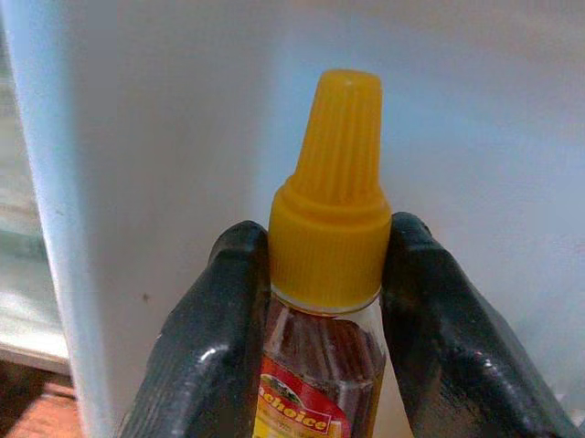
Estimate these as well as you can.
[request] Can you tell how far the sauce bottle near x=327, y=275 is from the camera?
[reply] approx. 7.9 cm
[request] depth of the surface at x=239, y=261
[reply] approx. 7.4 cm
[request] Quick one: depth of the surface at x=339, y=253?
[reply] approx. 7.6 cm
